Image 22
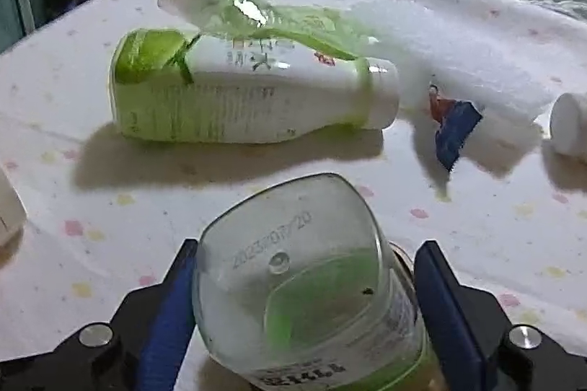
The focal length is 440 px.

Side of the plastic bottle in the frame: left.
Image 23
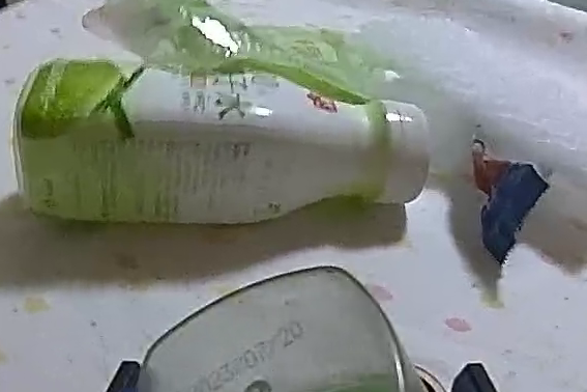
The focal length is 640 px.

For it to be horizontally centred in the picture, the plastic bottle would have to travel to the right.
